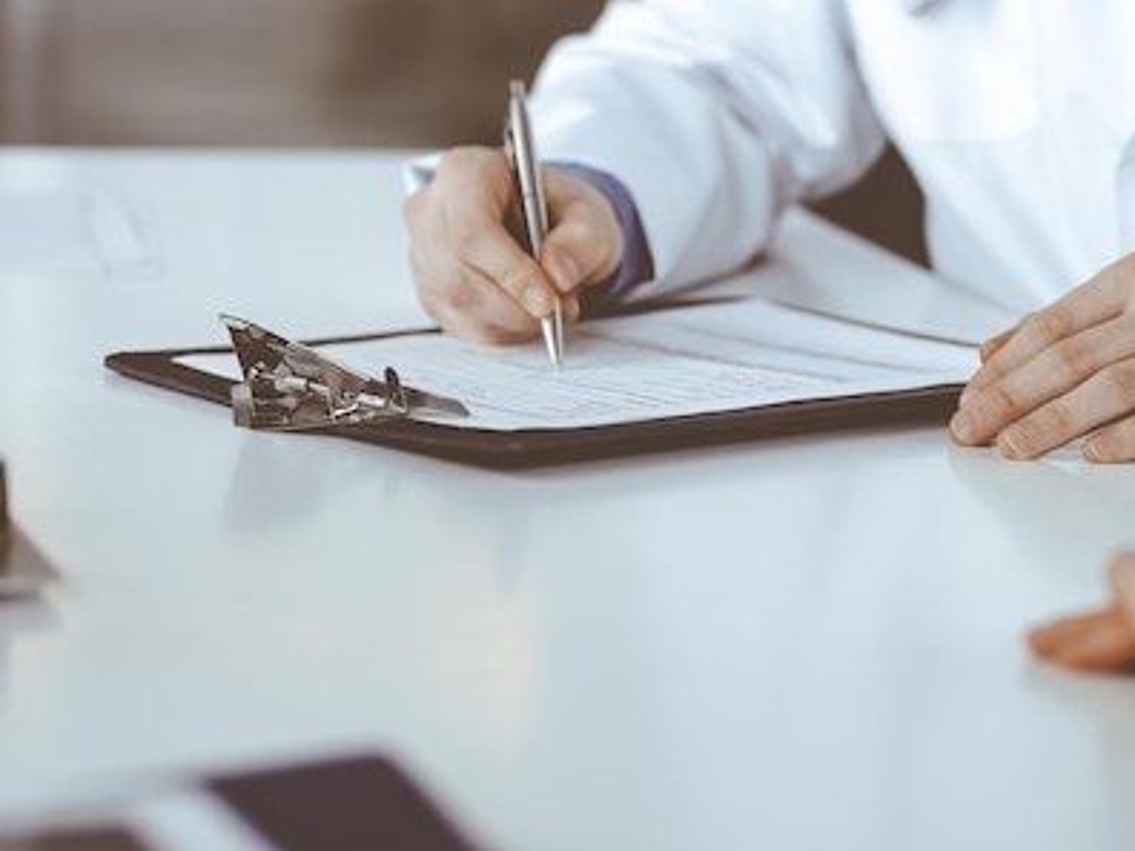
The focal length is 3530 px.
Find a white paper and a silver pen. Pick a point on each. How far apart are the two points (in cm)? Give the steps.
White paper: pixel (654, 368), depth ≈ 151.2 cm
Silver pen: pixel (531, 202), depth ≈ 160.7 cm
Offset across the image ≈ 10.1 cm
Depth offset = 160.7 - 151.2 = 9.5 cm
Total distance = √(offset across the image² + depth offset²) = √(10.1² + 9.5²) = 13.9 cm
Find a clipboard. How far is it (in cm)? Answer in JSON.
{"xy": [583, 436], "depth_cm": 134.1}
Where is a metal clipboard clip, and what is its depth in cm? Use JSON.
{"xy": [313, 388], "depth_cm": 139.9}
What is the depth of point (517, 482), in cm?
131.8
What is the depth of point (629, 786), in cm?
103.9
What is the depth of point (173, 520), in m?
1.26
